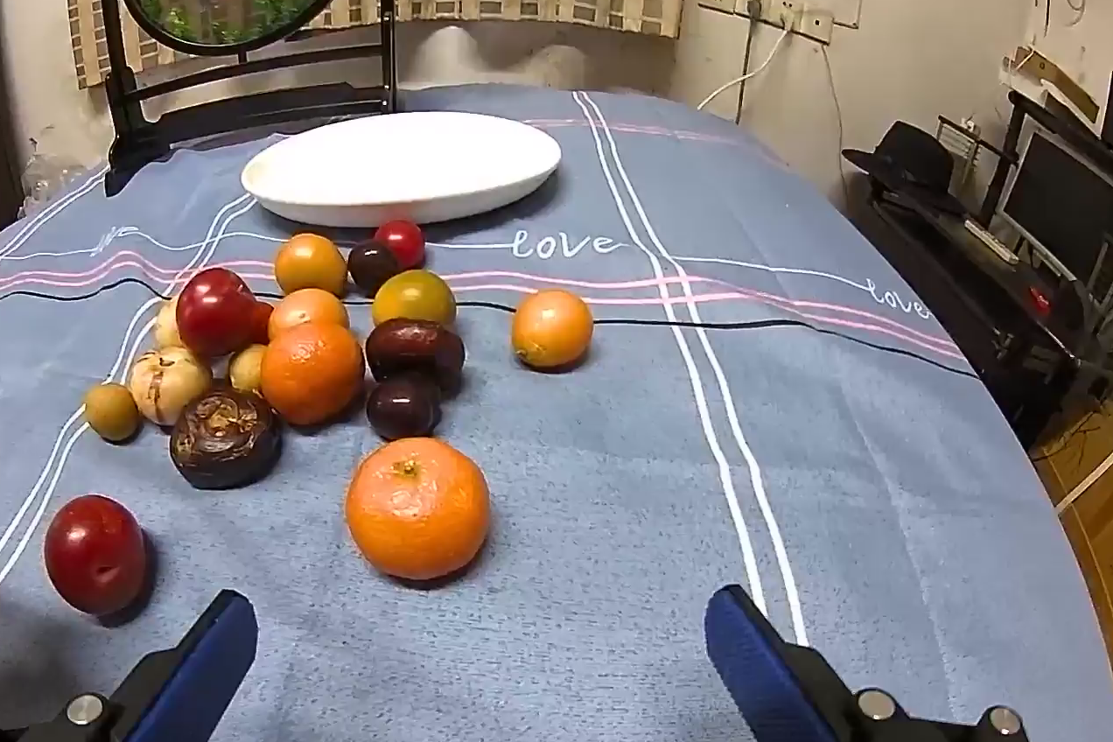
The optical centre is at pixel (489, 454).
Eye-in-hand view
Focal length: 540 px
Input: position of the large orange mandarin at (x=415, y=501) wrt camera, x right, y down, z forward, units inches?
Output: (-0.8, 0.7, 6.1)
